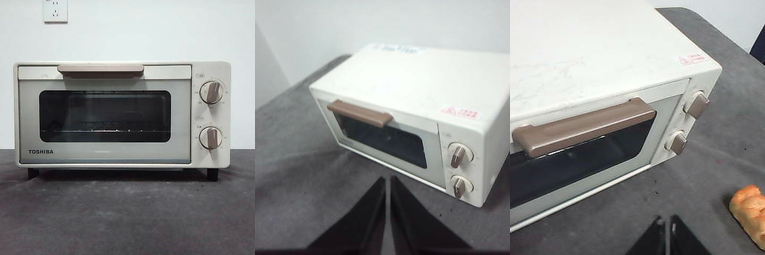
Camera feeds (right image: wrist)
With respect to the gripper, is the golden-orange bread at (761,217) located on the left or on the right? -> right
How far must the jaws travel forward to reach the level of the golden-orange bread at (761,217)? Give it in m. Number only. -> 0.332
